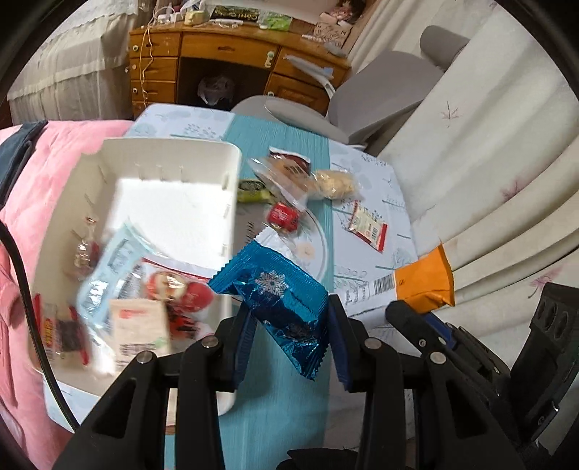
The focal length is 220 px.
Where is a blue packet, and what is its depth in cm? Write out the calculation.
Pixel: (282, 296)
Edges: (264, 326), (311, 277)
Size in pixels = √((311 − 264)² + (326 − 277)²) = 68 px
True size ≈ 3.5 cm
Depth = focal length × true size ÷ size in pixels = 220 × 3.5 ÷ 68 = 11.3 cm
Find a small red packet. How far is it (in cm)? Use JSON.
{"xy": [364, 224], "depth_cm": 38.9}
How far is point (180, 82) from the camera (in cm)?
87.6
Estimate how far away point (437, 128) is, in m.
0.37
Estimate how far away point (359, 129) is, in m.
0.56
